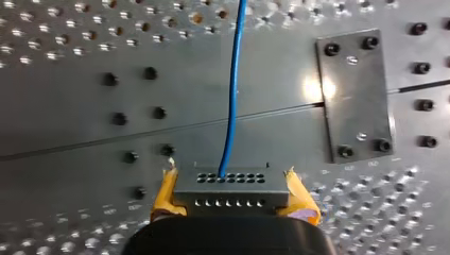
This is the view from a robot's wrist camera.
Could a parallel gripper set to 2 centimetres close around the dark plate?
no
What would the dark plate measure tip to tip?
Looks like 10.0 centimetres.
